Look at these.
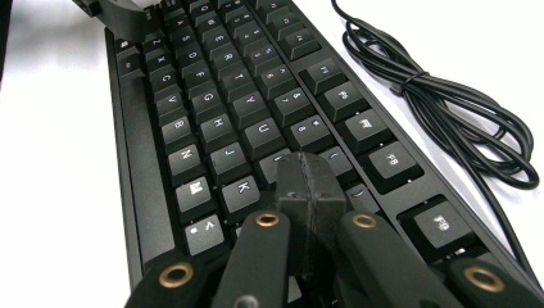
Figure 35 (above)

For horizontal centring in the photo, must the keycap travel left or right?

left

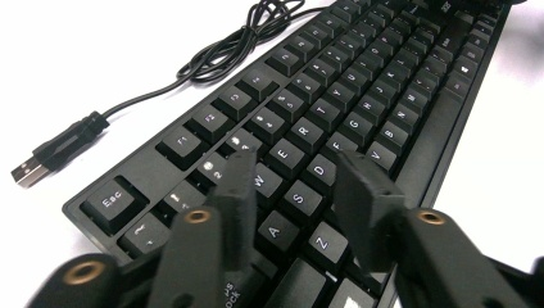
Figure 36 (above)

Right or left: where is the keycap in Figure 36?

left

